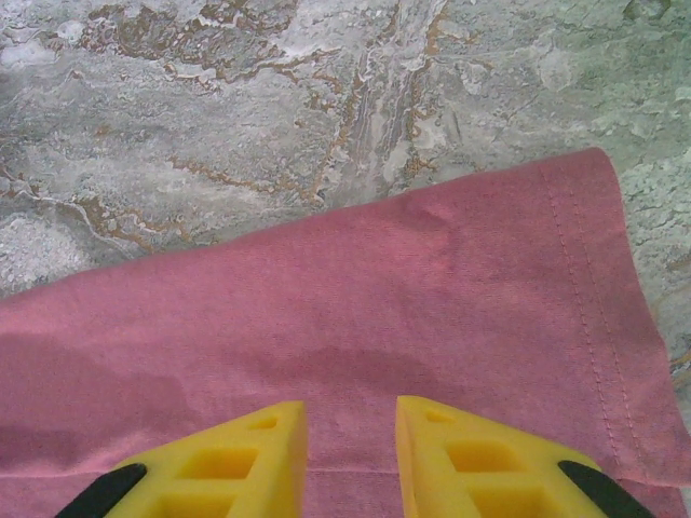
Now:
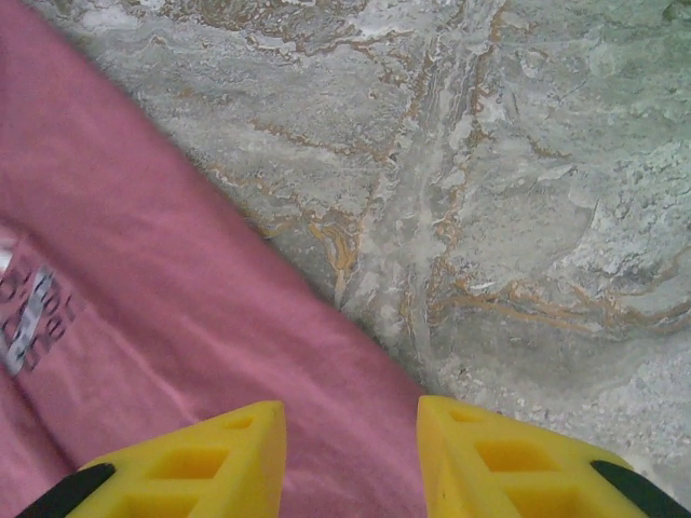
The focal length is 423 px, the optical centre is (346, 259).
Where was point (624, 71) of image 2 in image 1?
[582, 82]
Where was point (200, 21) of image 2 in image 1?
[117, 51]
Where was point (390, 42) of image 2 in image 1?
[316, 62]
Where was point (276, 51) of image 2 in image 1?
[196, 79]
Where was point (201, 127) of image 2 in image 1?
[118, 168]
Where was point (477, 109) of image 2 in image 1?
[414, 134]
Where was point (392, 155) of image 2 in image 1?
[320, 192]
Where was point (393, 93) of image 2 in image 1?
[320, 120]
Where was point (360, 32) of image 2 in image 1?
[283, 54]
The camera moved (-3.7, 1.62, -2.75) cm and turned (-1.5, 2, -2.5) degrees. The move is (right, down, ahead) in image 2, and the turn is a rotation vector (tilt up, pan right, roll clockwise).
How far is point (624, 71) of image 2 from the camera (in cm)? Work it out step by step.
In image 1: (582, 82)
Lens distortion: small
With the camera's turn undone = (582, 82) rotated by (1.5, -2, 2.5) degrees = (573, 82)
Shift in x = 573 - 624 = -51 px
Pixels from centre = 573 - 346 = 227 px
Depth = (focal length * move right - pixels from centre * move ahead) / shift = (423 * (-3.7) - 227 * (-2.75)) / (-51) = (-1565.1 - (-624.25)) / (-51) = -940.85 / (-51) = 18.4 cm
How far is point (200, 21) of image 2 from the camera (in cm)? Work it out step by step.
In image 1: (117, 51)
Lens distortion: small
With the camera's turn undone = (117, 51) rotated by (1.5, -2, 2.5) degrees = (104, 22)
Shift in x = 104 - 200 = -96 px
Pixels from centre = 104 - 346 = -242 px
Depth = (focal length * move right - pixels from centre * move ahead) / shift = (423 * (-3.7) - (-242) * (-2.75)) / (-96) = (-1565.1 - 665.5) / (-96) = -2230.6 / (-96) = 23.2 cm
